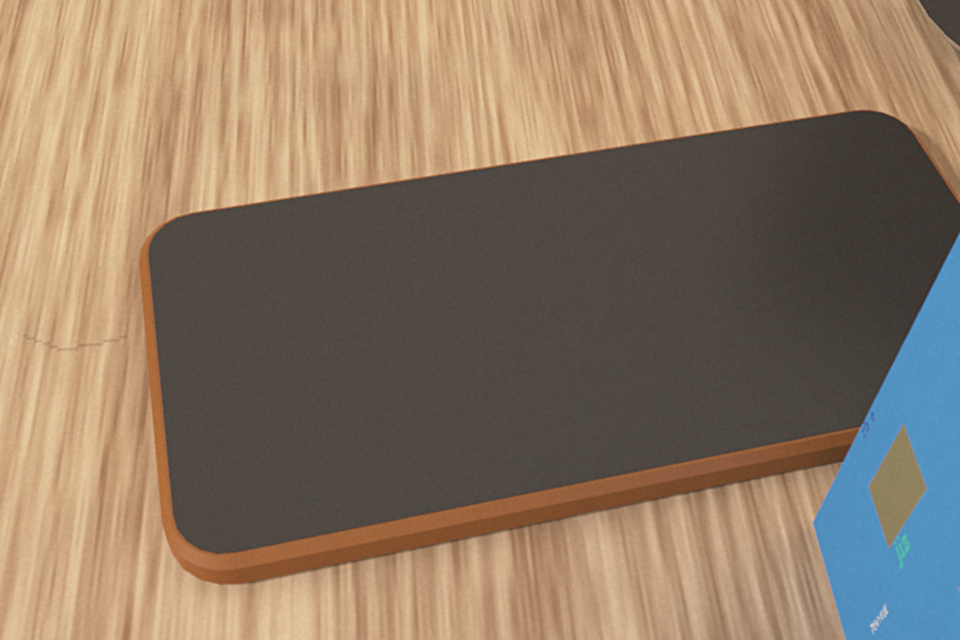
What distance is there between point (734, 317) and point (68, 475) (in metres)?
0.117

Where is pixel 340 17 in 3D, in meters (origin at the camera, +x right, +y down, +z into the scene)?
(-0.032, -0.069, 0.273)

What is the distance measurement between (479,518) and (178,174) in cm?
10.1

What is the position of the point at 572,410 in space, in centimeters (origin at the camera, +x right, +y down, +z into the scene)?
(1.5, 1.5, 19.9)

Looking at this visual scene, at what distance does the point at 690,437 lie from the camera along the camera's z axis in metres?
0.196

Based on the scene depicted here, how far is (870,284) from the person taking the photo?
0.217 meters

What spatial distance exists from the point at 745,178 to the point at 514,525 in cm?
8.7

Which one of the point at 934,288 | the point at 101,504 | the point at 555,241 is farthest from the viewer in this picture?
the point at 555,241

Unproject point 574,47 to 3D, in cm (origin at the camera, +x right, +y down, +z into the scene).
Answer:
(2.1, -6.1, 26.9)

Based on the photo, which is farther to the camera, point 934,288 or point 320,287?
point 320,287

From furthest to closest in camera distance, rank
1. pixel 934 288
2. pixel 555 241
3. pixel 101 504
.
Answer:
1. pixel 555 241
2. pixel 101 504
3. pixel 934 288

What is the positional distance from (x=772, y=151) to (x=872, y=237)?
27 millimetres

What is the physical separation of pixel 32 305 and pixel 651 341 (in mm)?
113

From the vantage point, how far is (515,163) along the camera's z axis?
23.4cm

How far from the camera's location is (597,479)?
19.1 cm

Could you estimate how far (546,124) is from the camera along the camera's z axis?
253 millimetres

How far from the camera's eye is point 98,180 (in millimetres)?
240

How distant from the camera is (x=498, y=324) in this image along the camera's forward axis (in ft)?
0.687

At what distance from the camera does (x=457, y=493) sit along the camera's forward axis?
188 millimetres

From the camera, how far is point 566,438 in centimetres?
19.5

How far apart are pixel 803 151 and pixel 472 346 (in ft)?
0.270

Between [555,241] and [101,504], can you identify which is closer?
[101,504]
